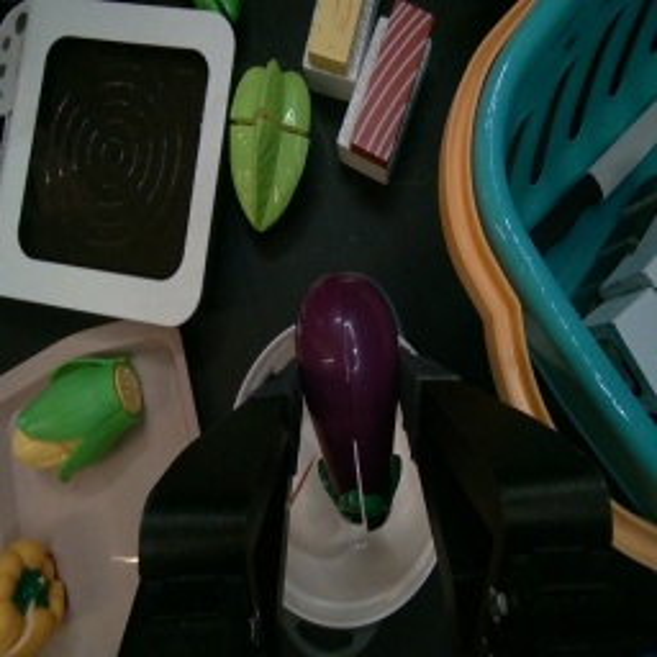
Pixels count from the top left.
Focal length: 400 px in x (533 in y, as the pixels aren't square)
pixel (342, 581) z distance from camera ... 8.5 in.
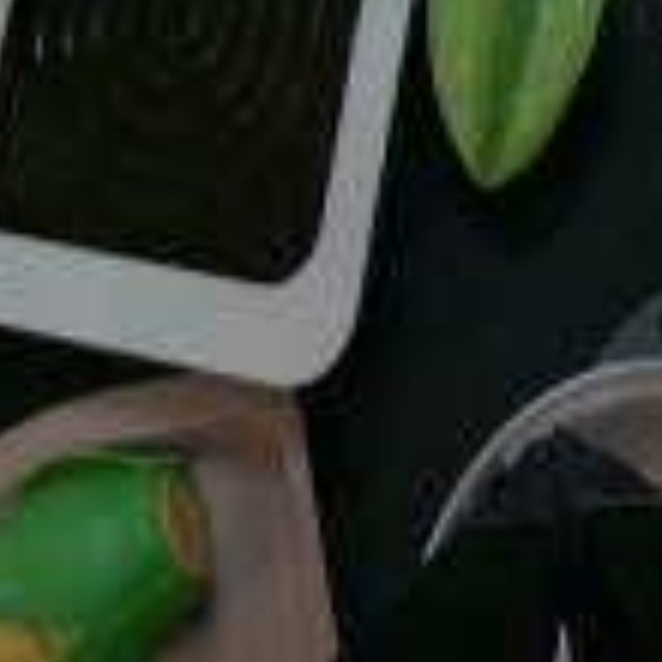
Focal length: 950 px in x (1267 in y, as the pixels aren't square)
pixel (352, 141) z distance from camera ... 9.9 in.
